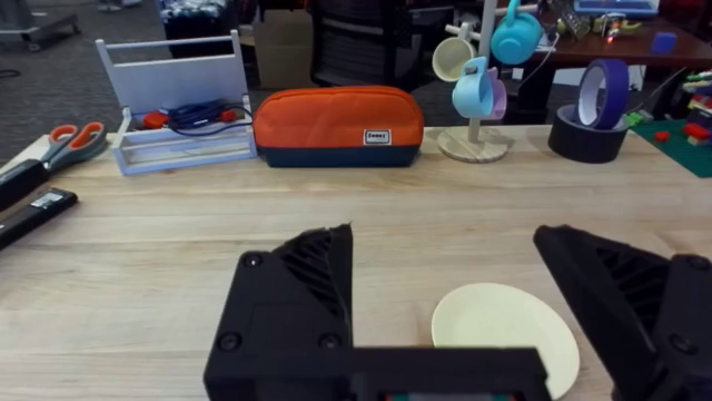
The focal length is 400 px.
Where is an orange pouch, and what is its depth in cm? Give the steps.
Location: (347, 126)
Edges: (254, 126), (422, 126)
Size in the image = 422 - 254 = 168 px
Actual size ≈ 23.1 cm
Depth = focal length · actual size / size in the image = 400 · 23.1 / 168 = 55.0 cm
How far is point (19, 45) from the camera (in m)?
4.45
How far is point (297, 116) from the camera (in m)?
0.54
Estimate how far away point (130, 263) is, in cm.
42.1
